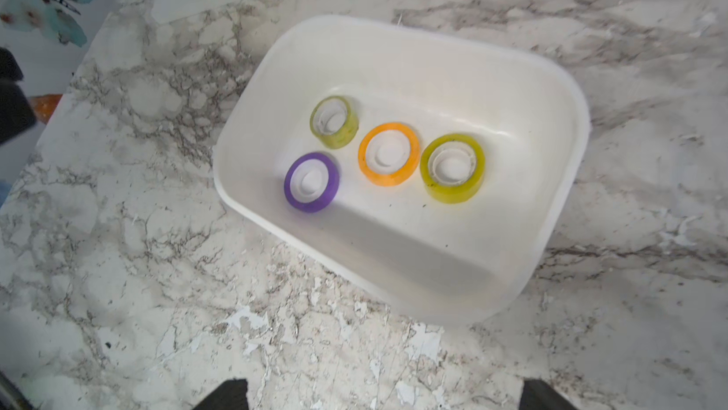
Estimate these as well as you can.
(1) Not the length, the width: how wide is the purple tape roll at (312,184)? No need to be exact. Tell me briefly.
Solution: 5 cm
